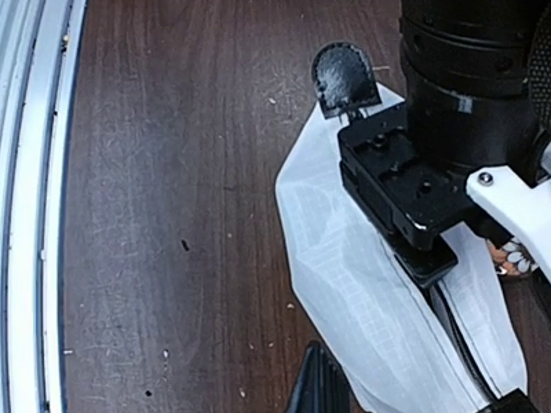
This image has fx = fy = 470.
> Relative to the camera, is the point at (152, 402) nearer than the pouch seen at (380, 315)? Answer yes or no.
No
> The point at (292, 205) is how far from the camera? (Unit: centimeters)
24.7 centimeters
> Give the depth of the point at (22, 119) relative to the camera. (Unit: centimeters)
33.2 centimeters
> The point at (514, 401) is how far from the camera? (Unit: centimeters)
17.5 centimeters
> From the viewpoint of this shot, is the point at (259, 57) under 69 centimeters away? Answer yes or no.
Yes
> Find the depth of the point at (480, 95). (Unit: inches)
5.4 inches
